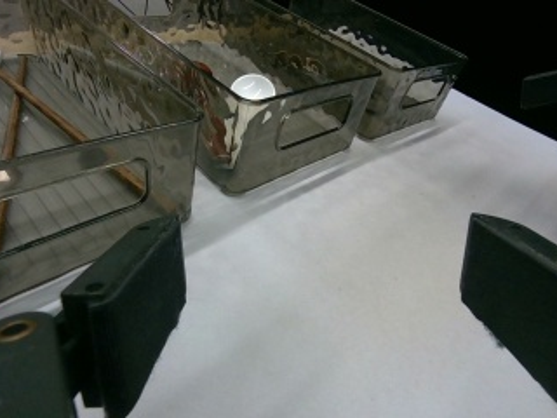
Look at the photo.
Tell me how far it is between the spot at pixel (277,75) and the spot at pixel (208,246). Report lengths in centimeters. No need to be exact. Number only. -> 26
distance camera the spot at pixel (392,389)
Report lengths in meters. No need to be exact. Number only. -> 0.19
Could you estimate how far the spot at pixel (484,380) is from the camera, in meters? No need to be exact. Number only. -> 0.21
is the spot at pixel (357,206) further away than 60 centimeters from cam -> no
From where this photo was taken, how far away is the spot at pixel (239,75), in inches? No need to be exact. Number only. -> 17
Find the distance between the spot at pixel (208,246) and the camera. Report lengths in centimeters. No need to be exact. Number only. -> 24
